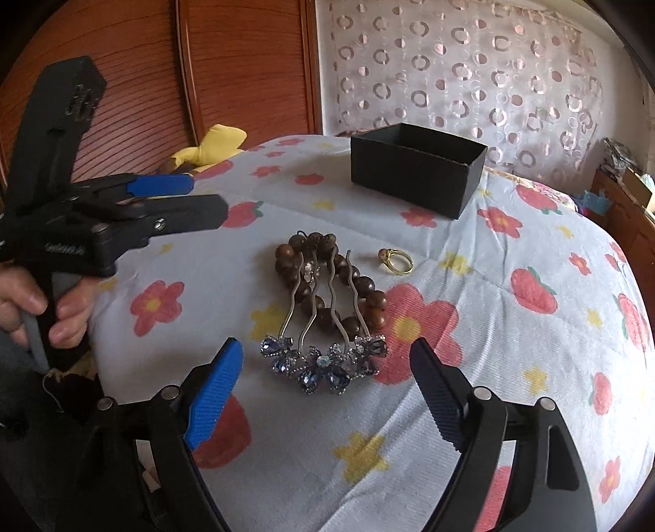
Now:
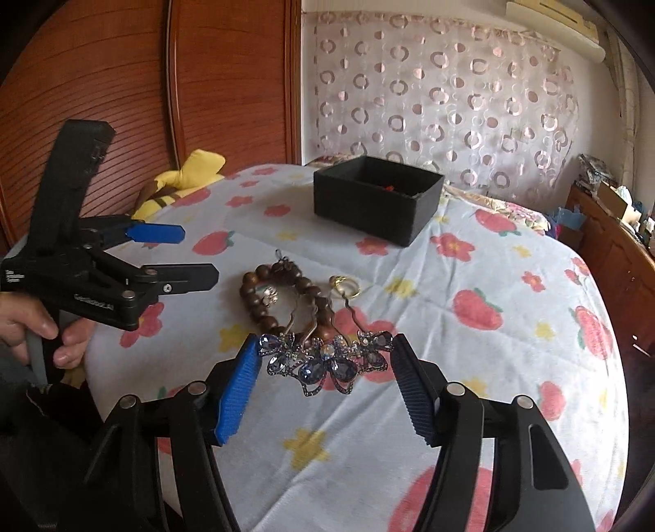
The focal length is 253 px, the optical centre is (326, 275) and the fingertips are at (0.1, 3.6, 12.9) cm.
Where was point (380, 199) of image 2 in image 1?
[427, 166]
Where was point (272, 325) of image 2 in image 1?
[318, 306]
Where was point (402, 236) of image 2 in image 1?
[451, 207]
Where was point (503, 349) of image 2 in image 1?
[561, 335]
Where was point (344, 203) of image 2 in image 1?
[385, 169]
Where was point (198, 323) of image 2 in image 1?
[225, 305]
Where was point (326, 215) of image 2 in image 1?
[365, 183]
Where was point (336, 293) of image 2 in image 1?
[387, 268]
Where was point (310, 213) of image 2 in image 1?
[346, 181]
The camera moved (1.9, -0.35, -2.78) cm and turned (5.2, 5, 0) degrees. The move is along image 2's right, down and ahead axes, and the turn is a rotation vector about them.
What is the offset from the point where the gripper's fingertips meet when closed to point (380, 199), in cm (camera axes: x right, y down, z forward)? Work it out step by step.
In image 1: (427, 166)
Lens distortion: too large to triangulate
Depth by eye ≈ 24.3 cm
Right of the camera ≈ 5.5 cm
Down from the camera ≈ -7.7 cm
From the fingertips = (right, down, depth) - fingertips = (5.5, -7.7, 24.3) - (0.1, 3.6, 12.9) = (5.4, -11.3, 11.4) cm
If I closed now, would that point be between the fingertips? no
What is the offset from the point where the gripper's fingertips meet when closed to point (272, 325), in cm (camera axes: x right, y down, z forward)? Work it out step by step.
In image 1: (318, 306)
Lens distortion: too large to triangulate
Depth by eye ≈ 16.8 cm
Right of the camera = (x - centre x) · depth / focal length = (272 - 326) · 16.8 / 253 = -3.6 cm
Down from the camera = (y - centre y) · depth / focal length = (325 - 275) · 16.8 / 253 = 3.3 cm
From the fingertips = (right, down, depth) - fingertips = (-3.6, 3.3, 16.8) - (0.1, 3.6, 12.9) = (-3.7, -0.3, 3.9) cm
If I closed now, would that point be between the fingertips? no
